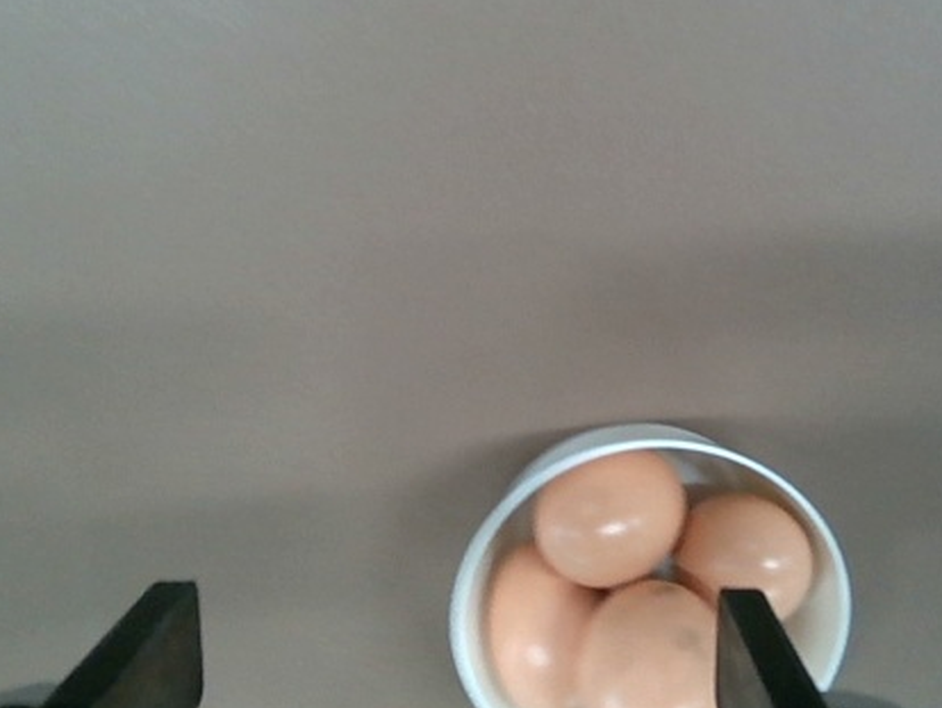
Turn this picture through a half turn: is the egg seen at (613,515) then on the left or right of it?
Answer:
Left.
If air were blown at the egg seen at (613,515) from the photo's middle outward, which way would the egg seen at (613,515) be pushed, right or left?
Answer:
Right.
